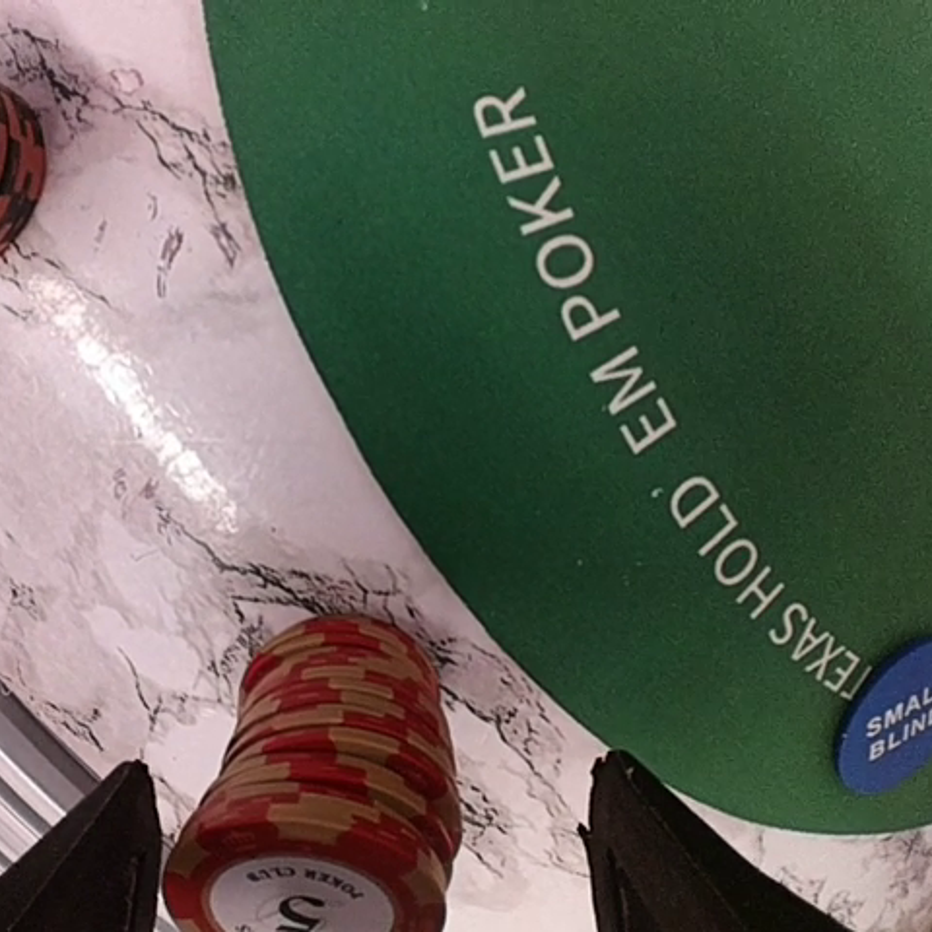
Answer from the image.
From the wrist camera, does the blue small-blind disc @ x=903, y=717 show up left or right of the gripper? It's right for the blue small-blind disc @ x=903, y=717.
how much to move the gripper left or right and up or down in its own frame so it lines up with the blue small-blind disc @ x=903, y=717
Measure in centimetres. It's 14.2 cm to the right and 3.1 cm down in the gripper's frame.
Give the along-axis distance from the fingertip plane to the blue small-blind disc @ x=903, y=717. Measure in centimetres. Estimated 2.4 cm.
